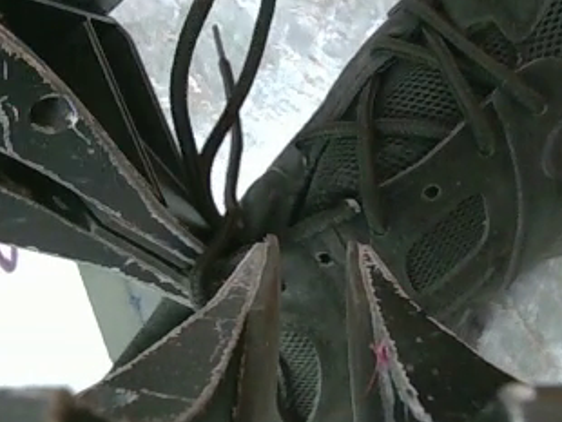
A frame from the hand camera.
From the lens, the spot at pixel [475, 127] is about 156 mm away.
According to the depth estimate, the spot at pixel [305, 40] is 325 mm from the camera.
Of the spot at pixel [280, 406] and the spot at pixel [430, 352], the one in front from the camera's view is the spot at pixel [430, 352].
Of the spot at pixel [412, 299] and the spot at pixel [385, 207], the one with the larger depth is the spot at pixel [385, 207].
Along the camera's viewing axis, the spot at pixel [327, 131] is 178 mm out.
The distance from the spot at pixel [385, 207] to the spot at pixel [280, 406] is 75 mm.
